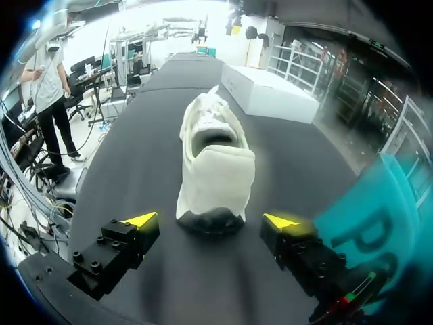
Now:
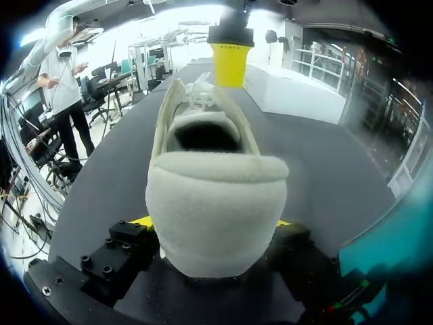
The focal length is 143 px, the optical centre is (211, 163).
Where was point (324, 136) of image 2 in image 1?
[299, 135]
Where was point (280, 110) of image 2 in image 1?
[261, 112]
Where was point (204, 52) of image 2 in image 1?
[183, 47]
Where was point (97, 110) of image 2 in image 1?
[75, 107]
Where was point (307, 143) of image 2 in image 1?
[284, 142]
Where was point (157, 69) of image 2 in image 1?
[134, 63]
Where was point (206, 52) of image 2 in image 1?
[185, 47]
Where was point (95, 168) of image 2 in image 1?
[103, 170]
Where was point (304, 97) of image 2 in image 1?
[282, 102]
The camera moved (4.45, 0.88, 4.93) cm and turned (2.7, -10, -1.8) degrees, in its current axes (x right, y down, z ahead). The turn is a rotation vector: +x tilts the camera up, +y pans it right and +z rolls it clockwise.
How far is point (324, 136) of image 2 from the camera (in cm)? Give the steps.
In image 1: (299, 135)
Lens distortion: too large to triangulate
Depth by eye ~ 26.0 cm
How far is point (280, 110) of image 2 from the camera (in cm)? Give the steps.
In image 1: (261, 112)
Lens distortion: too large to triangulate
Depth by eye ~ 31.7 cm
